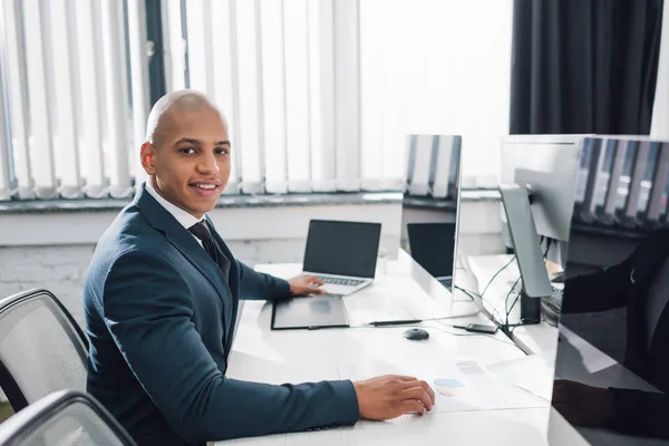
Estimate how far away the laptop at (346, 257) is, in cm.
206.4
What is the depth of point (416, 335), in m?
1.499
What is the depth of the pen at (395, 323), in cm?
162.9
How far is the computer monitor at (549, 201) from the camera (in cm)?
151.9
